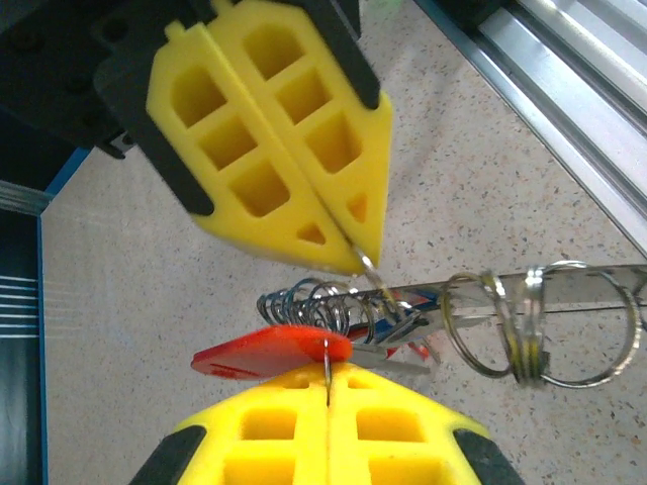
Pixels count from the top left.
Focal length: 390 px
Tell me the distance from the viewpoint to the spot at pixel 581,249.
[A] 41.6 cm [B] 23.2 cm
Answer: [B]
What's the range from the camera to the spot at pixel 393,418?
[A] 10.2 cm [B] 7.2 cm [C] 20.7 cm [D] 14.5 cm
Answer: [B]
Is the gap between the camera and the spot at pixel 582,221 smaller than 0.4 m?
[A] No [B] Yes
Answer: [B]
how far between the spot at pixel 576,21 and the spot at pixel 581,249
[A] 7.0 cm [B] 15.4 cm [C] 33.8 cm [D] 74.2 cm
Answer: [B]
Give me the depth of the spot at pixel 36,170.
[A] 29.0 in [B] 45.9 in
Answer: [A]
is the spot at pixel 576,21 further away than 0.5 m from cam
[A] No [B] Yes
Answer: [A]
